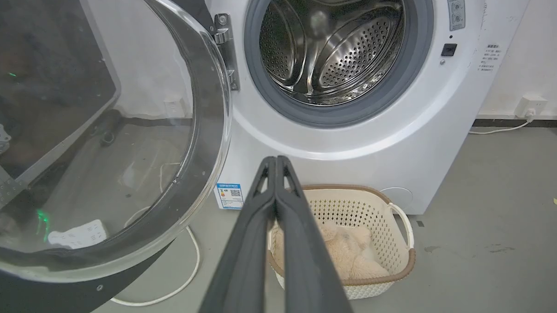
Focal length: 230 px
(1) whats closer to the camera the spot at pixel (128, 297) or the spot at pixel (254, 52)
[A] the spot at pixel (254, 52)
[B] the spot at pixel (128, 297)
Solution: A
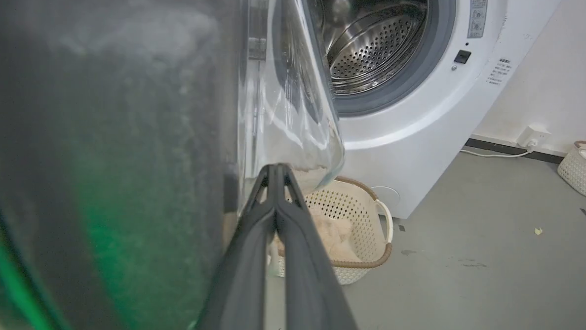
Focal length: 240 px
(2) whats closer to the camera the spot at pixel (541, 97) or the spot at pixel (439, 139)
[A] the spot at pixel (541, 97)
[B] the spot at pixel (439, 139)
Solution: B
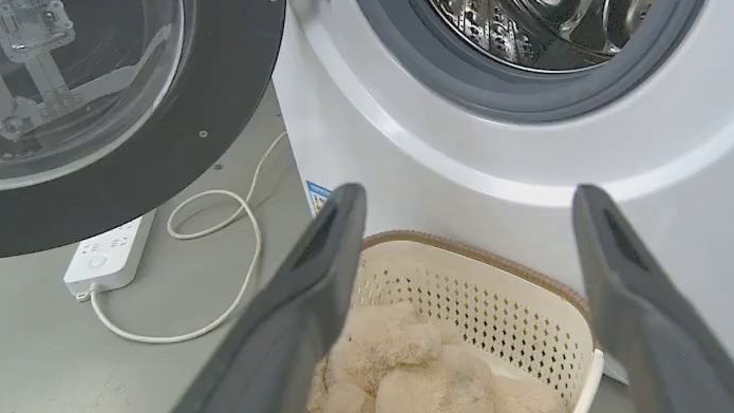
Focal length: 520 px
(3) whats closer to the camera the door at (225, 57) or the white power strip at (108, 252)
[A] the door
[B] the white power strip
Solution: A
